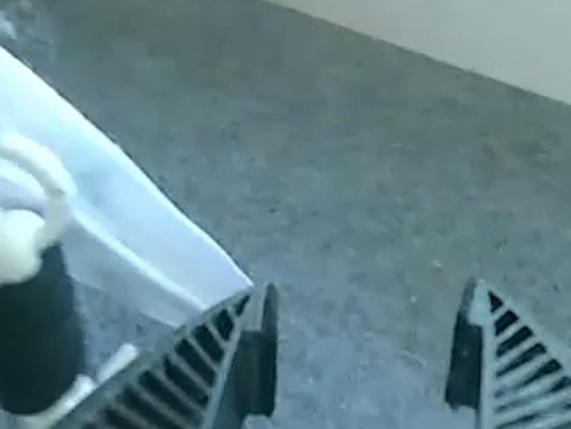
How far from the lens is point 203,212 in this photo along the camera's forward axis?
16.16 inches

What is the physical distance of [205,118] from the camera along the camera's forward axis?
18.84 inches

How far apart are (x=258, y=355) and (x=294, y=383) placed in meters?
0.212

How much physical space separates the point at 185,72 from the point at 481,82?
0.192 metres

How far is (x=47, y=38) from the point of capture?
22.06 inches

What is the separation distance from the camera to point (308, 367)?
33.4 cm

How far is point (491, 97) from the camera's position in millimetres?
494

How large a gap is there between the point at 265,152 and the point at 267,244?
78mm

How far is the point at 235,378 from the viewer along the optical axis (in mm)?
116

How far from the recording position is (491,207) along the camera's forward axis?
16.12 inches

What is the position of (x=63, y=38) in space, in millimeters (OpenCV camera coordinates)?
(-154, -122, 560)

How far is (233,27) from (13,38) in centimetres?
15.1

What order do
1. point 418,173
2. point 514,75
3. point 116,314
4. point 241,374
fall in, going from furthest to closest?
point 514,75
point 418,173
point 116,314
point 241,374

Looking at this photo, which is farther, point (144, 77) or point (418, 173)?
point (144, 77)

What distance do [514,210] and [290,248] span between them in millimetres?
118

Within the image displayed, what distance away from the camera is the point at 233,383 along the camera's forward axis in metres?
0.115

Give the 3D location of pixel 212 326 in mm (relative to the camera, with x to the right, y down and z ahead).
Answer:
(-10, 16, 119)

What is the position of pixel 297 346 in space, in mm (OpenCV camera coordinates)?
(5, 55, 342)

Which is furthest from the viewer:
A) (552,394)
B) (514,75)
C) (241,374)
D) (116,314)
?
(514,75)

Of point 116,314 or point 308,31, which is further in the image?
point 308,31

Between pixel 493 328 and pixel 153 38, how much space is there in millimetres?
489

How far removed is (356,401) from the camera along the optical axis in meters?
0.320

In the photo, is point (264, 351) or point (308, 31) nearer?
point (264, 351)
